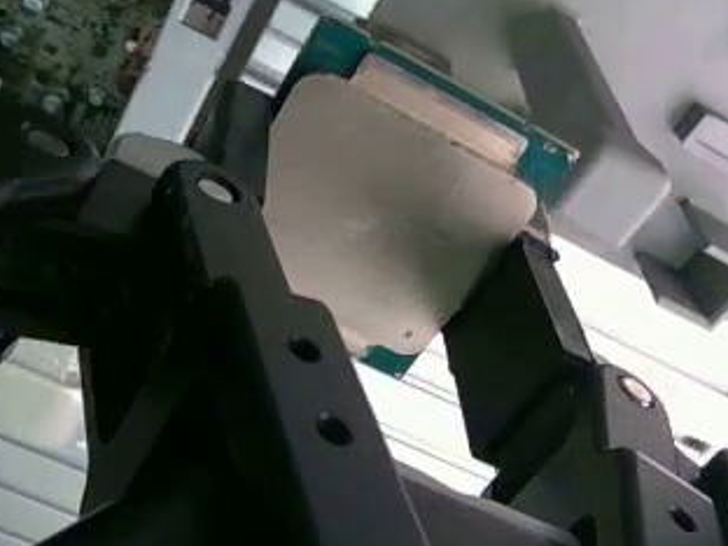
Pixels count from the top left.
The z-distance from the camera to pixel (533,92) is 14.4 in.
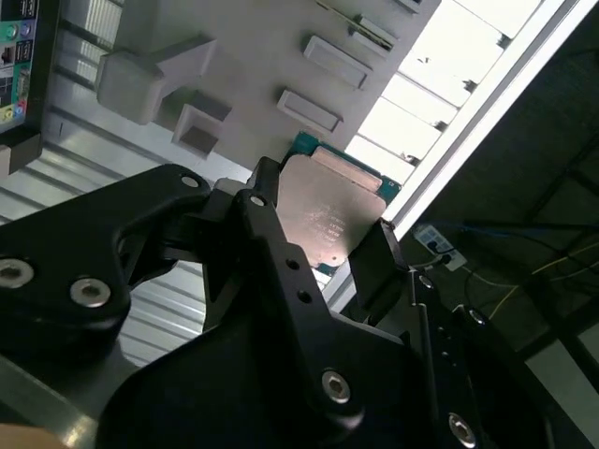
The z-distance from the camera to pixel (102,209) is 3.1 in.
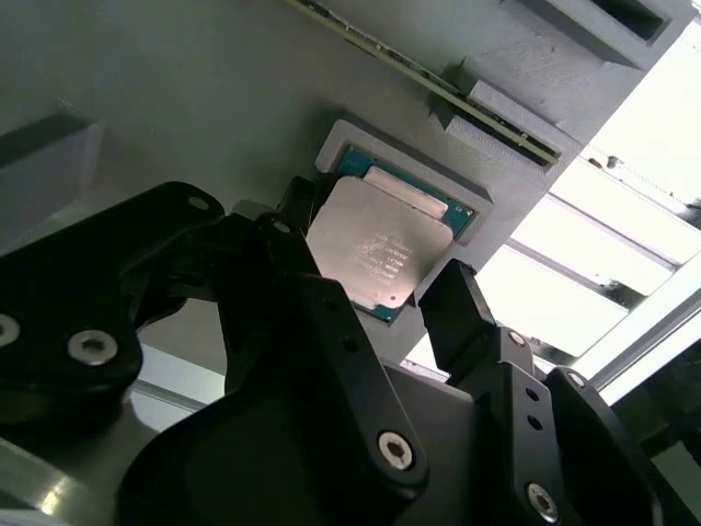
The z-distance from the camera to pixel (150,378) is 8.4 in.
